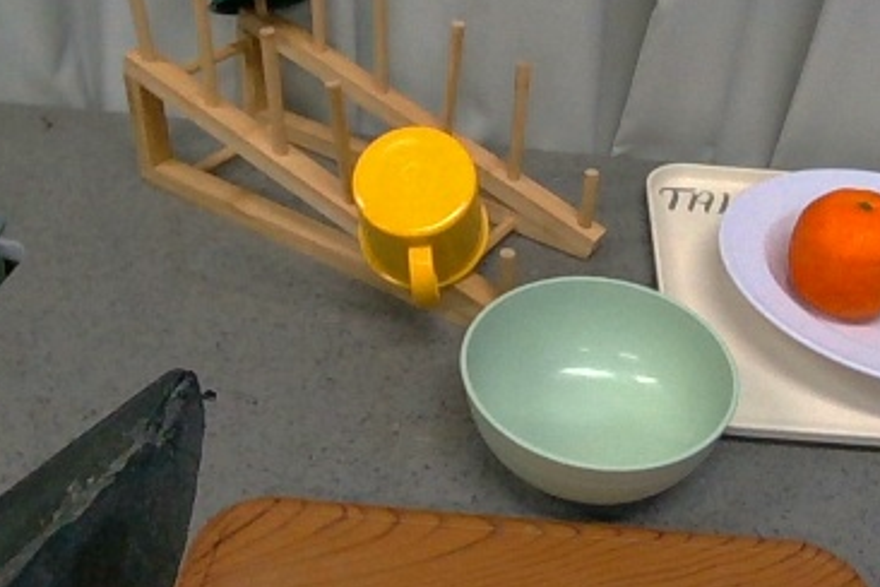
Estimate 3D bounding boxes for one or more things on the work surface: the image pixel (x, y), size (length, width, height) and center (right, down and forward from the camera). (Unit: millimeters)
1. light green bowl: [590, 390], [137, 132, 57], [80, 59, 490] mm

